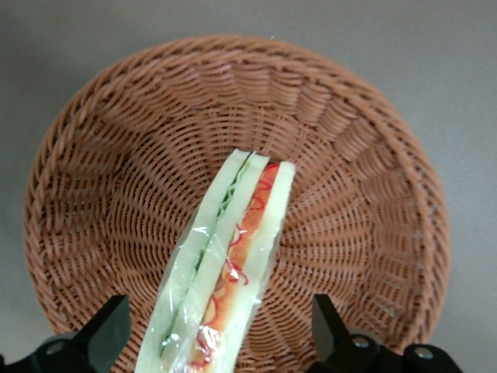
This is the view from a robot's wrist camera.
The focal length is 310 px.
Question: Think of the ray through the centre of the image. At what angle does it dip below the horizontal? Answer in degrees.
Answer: 78 degrees

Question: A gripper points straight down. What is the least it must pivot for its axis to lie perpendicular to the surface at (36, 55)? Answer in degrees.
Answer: 0 degrees

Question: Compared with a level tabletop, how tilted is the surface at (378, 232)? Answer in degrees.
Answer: 58 degrees

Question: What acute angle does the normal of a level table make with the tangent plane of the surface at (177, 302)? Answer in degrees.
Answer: 52 degrees

